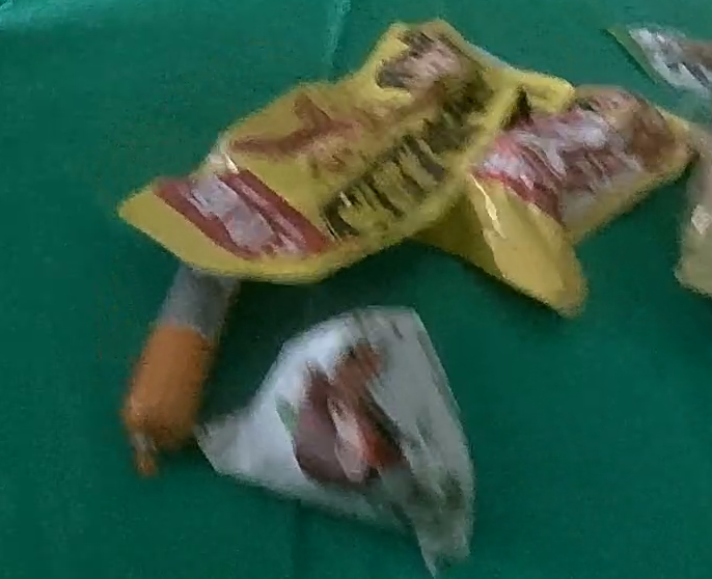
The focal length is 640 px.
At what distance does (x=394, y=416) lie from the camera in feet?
0.34

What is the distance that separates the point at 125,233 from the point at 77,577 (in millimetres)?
106

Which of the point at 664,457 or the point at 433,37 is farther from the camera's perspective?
the point at 433,37

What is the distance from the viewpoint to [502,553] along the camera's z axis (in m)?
0.12

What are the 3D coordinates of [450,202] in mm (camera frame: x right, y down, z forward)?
(25, -24, 170)

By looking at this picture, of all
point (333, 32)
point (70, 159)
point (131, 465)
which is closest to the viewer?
point (131, 465)

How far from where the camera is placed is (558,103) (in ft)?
0.72

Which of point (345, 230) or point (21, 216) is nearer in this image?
point (345, 230)

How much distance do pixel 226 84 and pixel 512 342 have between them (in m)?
0.17

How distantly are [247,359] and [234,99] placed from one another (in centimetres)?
13.5

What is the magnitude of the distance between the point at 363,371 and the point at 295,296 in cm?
6.7

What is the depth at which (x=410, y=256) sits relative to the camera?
0.18 metres

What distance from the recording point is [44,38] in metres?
0.30

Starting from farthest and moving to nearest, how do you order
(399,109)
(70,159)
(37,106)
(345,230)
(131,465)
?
(37,106), (70,159), (399,109), (345,230), (131,465)

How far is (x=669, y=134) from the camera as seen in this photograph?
0.23 meters

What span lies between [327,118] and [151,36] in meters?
0.17

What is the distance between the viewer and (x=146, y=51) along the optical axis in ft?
0.93

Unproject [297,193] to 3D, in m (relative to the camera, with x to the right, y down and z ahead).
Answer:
(-0.014, -0.025, 0.160)

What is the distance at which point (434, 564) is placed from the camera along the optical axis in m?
0.12

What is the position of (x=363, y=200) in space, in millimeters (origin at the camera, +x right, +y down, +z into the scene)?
(2, -23, 164)

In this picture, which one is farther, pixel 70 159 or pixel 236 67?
pixel 236 67

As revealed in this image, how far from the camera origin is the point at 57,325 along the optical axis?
159 millimetres

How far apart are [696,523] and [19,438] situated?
163mm
